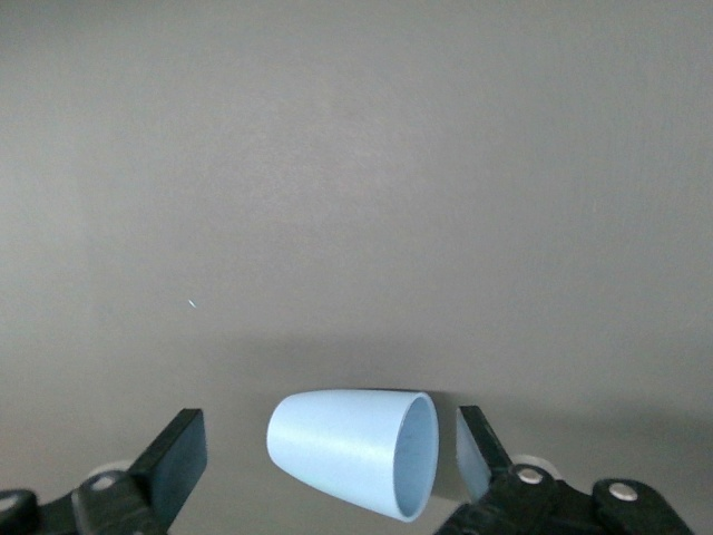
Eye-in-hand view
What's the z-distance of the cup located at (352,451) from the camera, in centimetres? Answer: Somewhere near 26 cm.
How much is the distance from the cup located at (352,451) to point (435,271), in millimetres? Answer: Around 131 mm.
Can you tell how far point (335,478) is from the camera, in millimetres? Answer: About 267 mm from the camera.
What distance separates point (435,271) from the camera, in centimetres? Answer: It's 30 cm away.
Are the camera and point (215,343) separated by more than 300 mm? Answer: yep
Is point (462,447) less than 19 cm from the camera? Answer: yep
